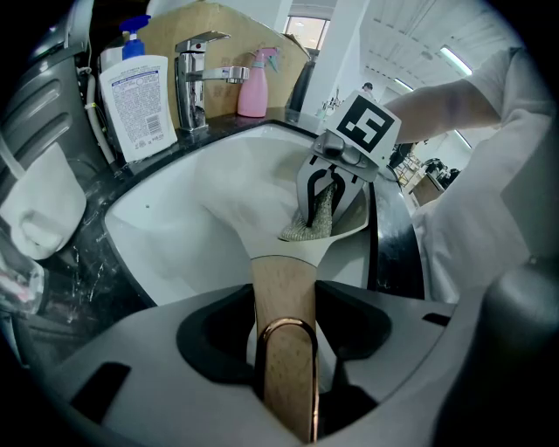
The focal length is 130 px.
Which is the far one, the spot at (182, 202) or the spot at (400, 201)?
The spot at (400, 201)
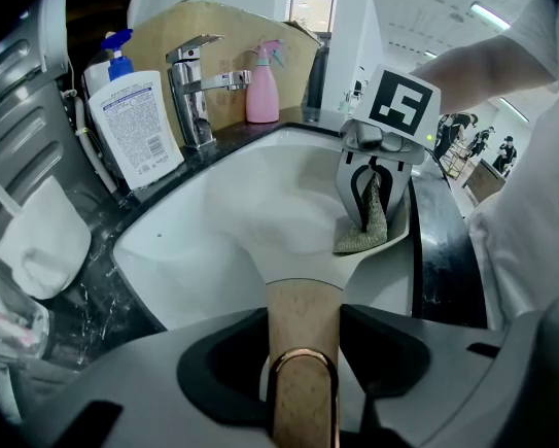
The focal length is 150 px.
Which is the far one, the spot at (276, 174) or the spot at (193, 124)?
The spot at (276, 174)
